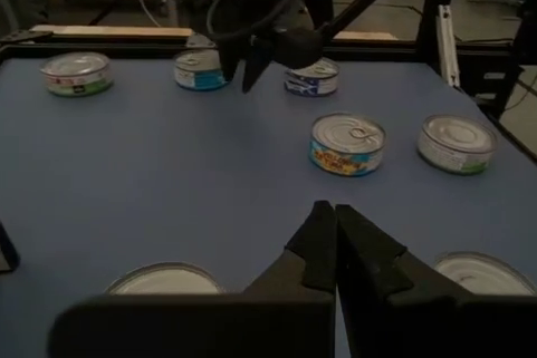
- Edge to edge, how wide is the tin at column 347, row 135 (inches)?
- 3.0 inches
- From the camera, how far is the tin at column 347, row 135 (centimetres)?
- 39.8 centimetres
